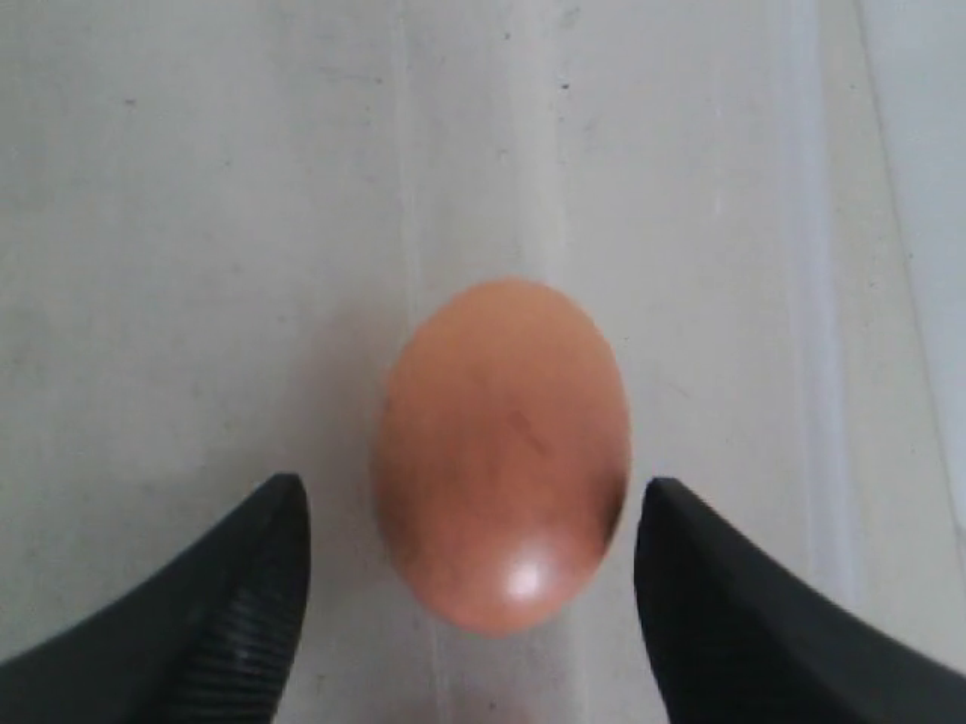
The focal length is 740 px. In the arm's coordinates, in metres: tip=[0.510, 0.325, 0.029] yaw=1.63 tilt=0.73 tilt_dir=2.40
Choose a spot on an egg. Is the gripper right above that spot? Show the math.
Egg: pixel (501, 451)
Where the gripper would land: (477, 528)
Error right in the picture ~ -0.005 m, after correcting for the viewing angle (in raw pixels, the point is right of the landing spot)
Error up in the picture ~ 0.013 m
Picture right, in the arm's axes = (cos(yaw), sin(yaw)) = (cos(1.63), sin(1.63)) = (-0.059, 0.998)
Picture up, in the arm's axes = (-sin(yaw), cos(yaw)) = (-0.998, -0.059)
Move = error right * picture right + error up * picture up = -0.005 * (-0.059, 0.998) + 0.013 * (-0.998, -0.059) = (-0.013, -0.006) m
Target = tip + move = (0.510, 0.325) + (-0.013, -0.006) = (0.497, 0.319) m
Distance to move = sqrt((-0.013)**2 + (-0.006)**2) = 0.014 m
Lined up (within 0.02 m)? 0.014 < 0.02, so yes
